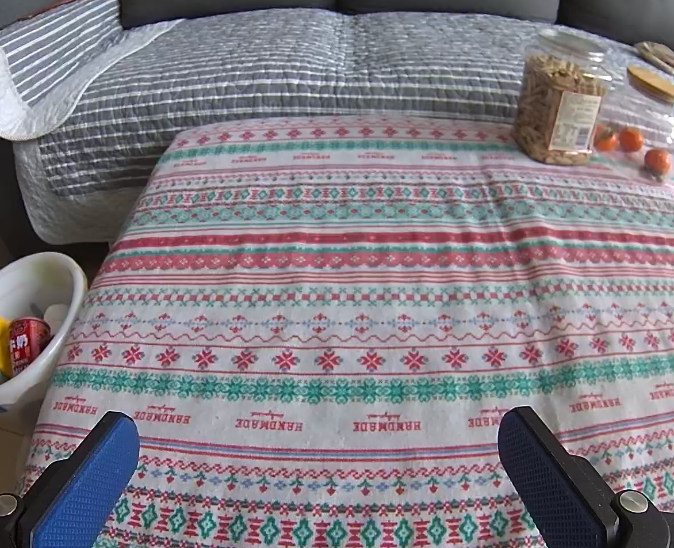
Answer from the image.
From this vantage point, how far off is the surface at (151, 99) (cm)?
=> Roughly 53 cm.
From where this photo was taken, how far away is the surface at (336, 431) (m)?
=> Around 0.24 m.
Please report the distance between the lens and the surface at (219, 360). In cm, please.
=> That's 27 cm.
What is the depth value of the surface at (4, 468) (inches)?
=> That's 19 in.
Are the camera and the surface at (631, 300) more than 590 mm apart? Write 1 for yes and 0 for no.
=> 0
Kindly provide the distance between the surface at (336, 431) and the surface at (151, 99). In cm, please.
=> I get 53 cm.
